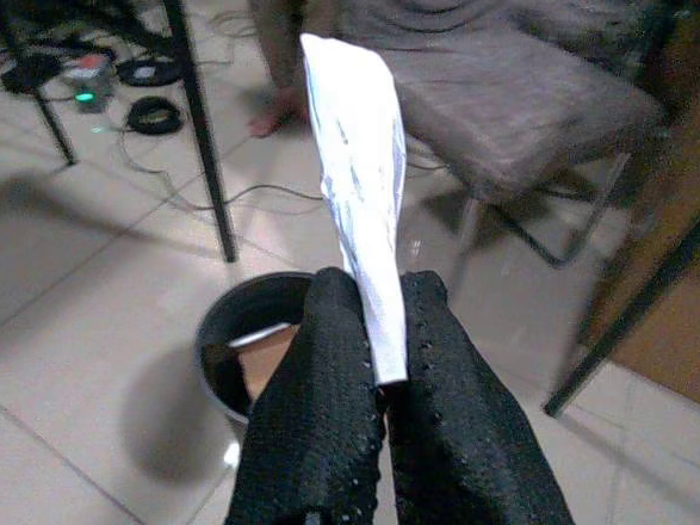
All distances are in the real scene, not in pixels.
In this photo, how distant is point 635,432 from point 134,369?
36.02 inches

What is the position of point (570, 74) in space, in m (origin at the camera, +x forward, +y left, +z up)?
(0.855, -0.391, 0.333)

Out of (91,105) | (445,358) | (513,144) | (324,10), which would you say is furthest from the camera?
(91,105)

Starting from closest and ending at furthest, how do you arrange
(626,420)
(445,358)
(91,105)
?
1. (445,358)
2. (626,420)
3. (91,105)

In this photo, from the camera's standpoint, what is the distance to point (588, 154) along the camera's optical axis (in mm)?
788

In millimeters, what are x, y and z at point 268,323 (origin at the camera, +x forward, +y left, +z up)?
(804, 136, -103)

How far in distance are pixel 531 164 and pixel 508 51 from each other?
318 millimetres

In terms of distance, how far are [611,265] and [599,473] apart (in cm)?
43.5

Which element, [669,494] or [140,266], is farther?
[140,266]

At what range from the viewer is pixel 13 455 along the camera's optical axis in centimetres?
78.7

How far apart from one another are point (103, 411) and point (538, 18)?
1171 millimetres

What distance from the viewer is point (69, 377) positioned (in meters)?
0.877

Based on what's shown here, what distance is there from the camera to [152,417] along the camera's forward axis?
0.838 m

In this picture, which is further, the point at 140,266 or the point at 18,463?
the point at 140,266

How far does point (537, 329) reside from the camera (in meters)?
0.992

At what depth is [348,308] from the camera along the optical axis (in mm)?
73

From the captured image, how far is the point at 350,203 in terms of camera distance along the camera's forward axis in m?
0.085

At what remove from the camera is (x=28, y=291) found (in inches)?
39.17

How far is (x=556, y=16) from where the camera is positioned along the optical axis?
1.027 metres

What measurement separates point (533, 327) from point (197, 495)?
2.297ft

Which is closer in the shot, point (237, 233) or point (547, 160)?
point (547, 160)

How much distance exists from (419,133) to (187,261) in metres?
0.591

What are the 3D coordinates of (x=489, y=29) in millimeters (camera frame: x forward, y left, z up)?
(974, -283, 474)
